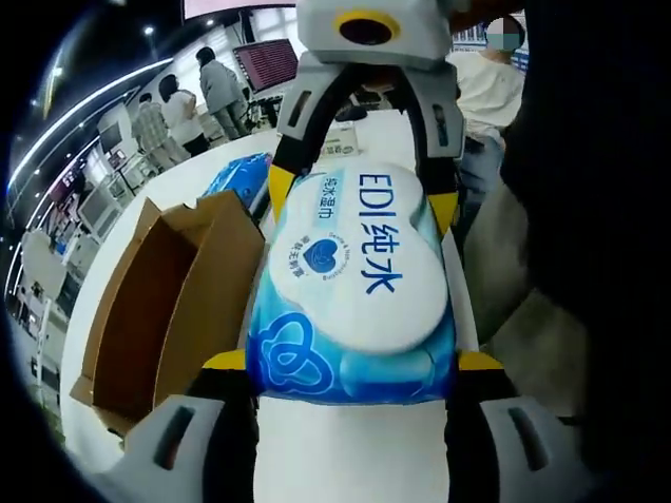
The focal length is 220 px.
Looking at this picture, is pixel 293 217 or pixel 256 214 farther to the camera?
pixel 256 214

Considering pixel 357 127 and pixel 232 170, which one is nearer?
pixel 232 170

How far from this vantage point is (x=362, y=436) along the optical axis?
0.130m

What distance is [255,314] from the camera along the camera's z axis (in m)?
0.086

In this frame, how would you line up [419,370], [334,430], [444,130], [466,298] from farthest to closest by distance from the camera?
[466,298] → [334,430] → [444,130] → [419,370]

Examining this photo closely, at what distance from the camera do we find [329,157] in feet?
1.317

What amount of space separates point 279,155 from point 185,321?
14.1 centimetres

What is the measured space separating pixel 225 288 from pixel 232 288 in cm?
1.2

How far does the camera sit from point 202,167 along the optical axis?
1.957 feet

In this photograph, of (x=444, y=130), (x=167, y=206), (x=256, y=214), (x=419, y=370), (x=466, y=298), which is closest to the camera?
(x=419, y=370)

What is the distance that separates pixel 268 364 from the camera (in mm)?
77

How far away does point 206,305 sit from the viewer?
6.55 inches

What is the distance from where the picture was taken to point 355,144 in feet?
1.244

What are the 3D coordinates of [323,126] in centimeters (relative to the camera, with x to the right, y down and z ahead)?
(-0.9, -8.2, 13.0)

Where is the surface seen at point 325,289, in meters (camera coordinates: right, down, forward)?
(-0.004, 0.014, 0.080)

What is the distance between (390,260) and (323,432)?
0.516 ft

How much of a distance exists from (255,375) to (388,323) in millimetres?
59

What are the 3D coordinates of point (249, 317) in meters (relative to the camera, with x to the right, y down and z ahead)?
(-0.094, 0.071, 0.221)

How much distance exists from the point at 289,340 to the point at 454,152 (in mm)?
128

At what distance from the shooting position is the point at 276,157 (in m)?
0.137

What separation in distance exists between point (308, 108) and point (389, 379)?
0.150m

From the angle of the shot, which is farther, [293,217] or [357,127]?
[357,127]

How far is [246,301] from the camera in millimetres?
230
